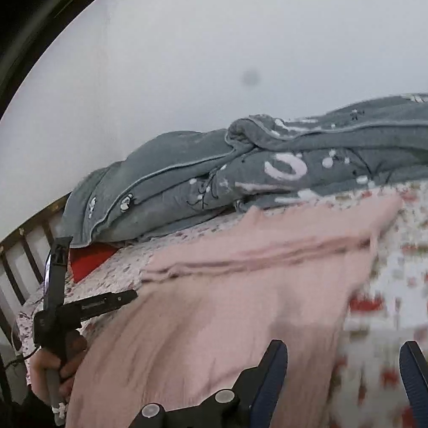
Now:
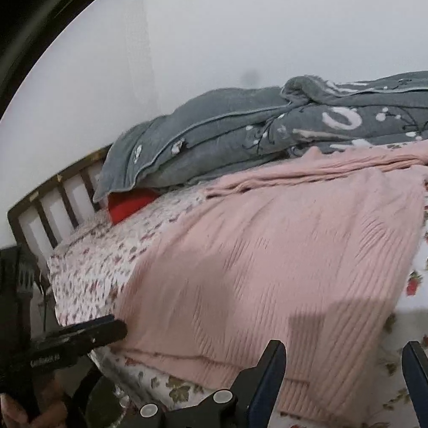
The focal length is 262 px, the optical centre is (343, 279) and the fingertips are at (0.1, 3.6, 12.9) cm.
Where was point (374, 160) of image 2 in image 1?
[302, 243]
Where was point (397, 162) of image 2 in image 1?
[329, 245]
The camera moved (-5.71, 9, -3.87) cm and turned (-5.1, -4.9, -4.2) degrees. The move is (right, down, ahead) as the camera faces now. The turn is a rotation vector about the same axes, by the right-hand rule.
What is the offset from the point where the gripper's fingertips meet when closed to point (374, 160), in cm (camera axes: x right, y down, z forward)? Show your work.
In image 1: (302, 243)
Lens distortion: too large to triangulate
Depth ≈ 31.3 cm
Right of the camera ≈ 4.0 cm
Down from the camera ≈ -15.5 cm
From the fingertips = (right, down, depth) - fingertips = (4.0, -15.5, 31.3) - (0.1, 3.6, 12.9) = (3.9, -19.1, 18.4) cm
Is that point where the fingertips would close? no
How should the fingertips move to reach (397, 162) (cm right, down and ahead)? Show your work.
In image 1: (329, 245)
Lens distortion: too large to triangulate
Depth ≈ 30.4 cm
Right of the camera ≈ 6.9 cm
Down from the camera ≈ -14.9 cm
From the fingertips = (right, down, depth) - fingertips = (6.9, -14.9, 30.4) - (0.1, 3.6, 12.9) = (6.8, -18.5, 17.5) cm
Is that point where the fingertips would close? no
